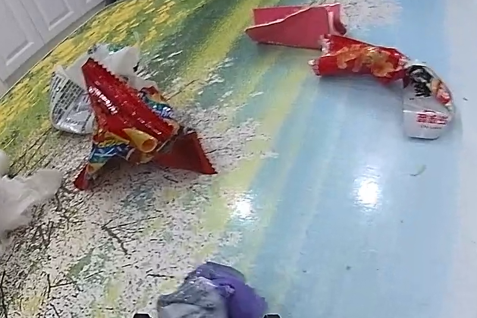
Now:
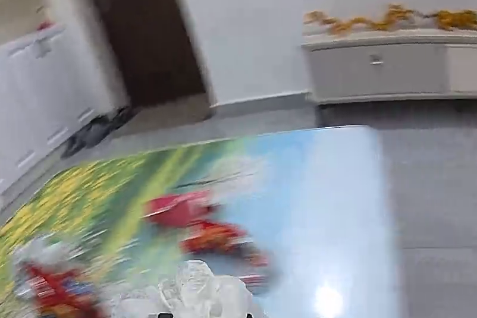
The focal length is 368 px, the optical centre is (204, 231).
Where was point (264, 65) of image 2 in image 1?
out of view
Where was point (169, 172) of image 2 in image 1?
out of view
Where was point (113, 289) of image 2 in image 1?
[208, 115]
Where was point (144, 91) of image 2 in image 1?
out of view
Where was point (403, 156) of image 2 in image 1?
out of view
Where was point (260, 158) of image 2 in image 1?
out of view
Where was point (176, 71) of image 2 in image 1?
out of view
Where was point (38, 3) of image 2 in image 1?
out of view
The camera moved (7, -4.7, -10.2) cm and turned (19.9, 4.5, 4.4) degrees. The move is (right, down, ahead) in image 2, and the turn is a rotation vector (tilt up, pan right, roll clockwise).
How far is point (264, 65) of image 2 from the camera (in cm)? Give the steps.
Same point in image 1: out of view, so can't triangulate
Depth ≈ 182.5 cm
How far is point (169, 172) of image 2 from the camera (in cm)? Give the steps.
Same point in image 1: out of view, so can't triangulate
Depth ≈ 52.1 cm
